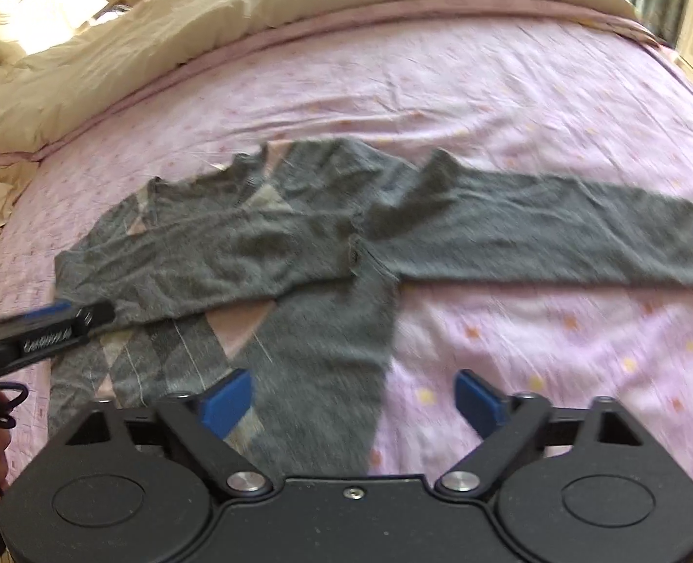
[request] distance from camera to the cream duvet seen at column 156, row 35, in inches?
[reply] 22.2 inches
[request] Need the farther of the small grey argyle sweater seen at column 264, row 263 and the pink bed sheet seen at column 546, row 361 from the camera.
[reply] The small grey argyle sweater
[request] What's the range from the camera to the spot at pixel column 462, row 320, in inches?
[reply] 10.2 inches
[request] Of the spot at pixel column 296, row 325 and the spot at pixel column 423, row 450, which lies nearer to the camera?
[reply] The spot at pixel column 423, row 450
